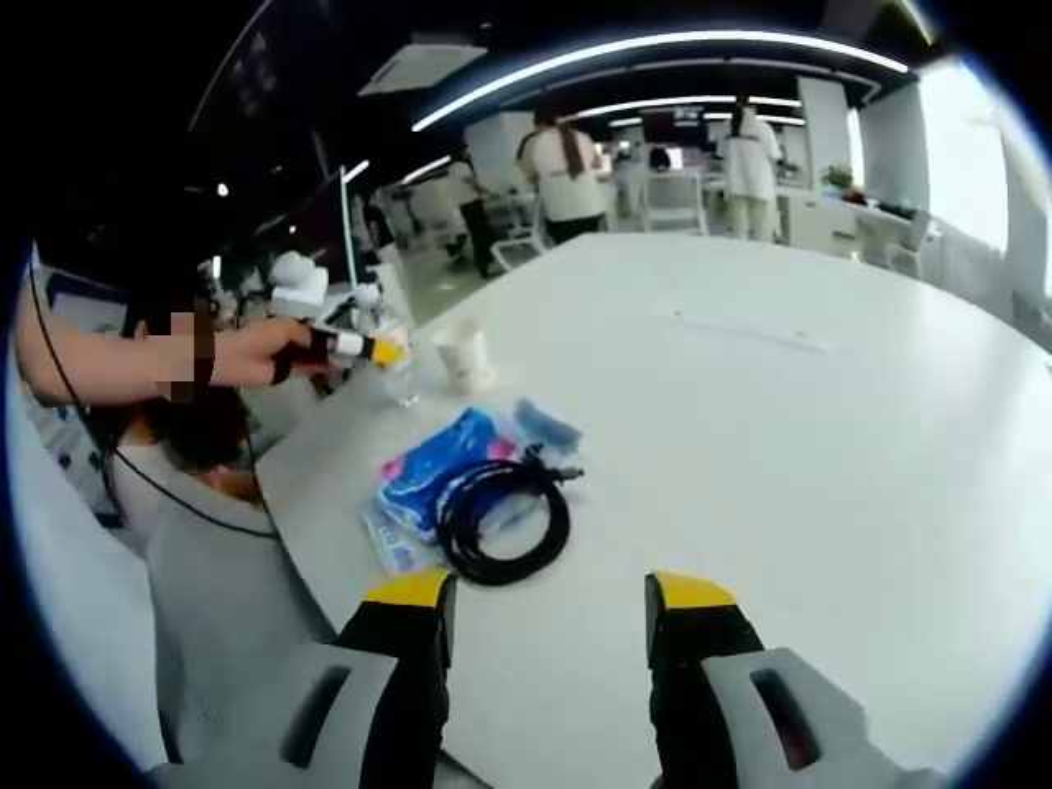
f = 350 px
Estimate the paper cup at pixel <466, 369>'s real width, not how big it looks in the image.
53 millimeters
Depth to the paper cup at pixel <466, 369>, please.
425 millimeters
